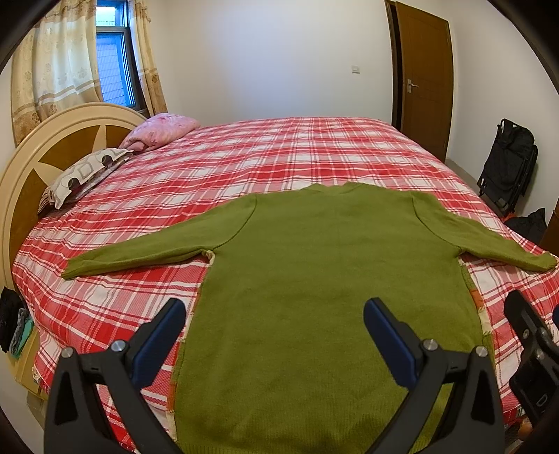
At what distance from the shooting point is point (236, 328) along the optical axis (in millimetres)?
236

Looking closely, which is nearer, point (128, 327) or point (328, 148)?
point (128, 327)

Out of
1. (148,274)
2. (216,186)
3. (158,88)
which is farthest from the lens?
(158,88)

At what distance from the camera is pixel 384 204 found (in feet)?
1.265

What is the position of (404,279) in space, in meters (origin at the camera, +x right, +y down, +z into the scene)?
(0.183, 0.058, 0.255)

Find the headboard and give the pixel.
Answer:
(42,164)

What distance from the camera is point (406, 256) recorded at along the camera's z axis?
281mm

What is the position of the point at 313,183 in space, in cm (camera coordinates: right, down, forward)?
(9.8, -13.5, 50.6)

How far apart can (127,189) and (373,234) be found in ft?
2.677

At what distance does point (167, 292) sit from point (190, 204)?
0.278m

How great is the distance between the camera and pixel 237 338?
8.92 inches

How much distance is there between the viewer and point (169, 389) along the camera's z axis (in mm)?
177

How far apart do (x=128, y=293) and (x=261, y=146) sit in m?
0.702

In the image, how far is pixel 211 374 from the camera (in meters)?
0.195

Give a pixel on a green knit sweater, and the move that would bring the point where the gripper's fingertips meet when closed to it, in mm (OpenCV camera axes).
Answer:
(325, 279), offset (70, 20, 145)

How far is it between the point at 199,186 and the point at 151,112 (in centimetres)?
163.9

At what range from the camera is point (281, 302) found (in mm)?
258

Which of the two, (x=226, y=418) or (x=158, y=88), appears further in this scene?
(x=158, y=88)

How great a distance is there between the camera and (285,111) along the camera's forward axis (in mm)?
2030
